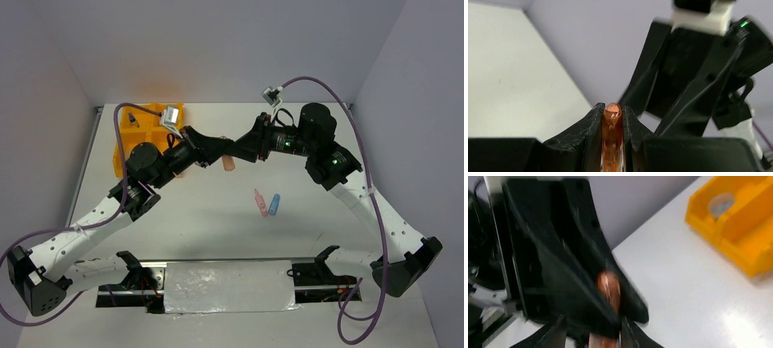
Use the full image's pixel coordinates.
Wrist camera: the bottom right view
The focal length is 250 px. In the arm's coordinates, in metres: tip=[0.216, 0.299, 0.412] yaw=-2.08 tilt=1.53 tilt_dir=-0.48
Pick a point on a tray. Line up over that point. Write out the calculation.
Tray: at (749, 262)
Going straight down, the gripper lands at: (592, 321)
Gap right in the image ≈ 0.100 m
Gap up in the image ≈ 0.249 m
Image right, in the arm's axes = (cos(yaw), sin(yaw)) = (cos(-2.08), sin(-2.08)) = (-0.487, -0.873)
Image up, in the arm's axes = (-sin(yaw), cos(yaw)) = (0.873, -0.487)
Move = gap right × image right + gap up × image up = 0.100 × (-0.487, -0.873) + 0.249 × (0.873, -0.487) = (0.169, -0.209) m
New position = tip + move = (0.216, 0.299) + (0.169, -0.209) = (0.385, 0.090) m
Distance to move = √(0.169² + (-0.209)²) = 0.269 m
Already lined up (within 0.02 m)? 0.269 ≥ 0.02, so no
